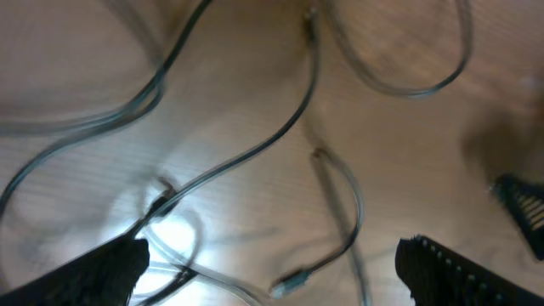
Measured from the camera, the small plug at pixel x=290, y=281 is 29.4 cm away.
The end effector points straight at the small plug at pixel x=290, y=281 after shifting 1.8 cm to the right and 18.1 cm down.
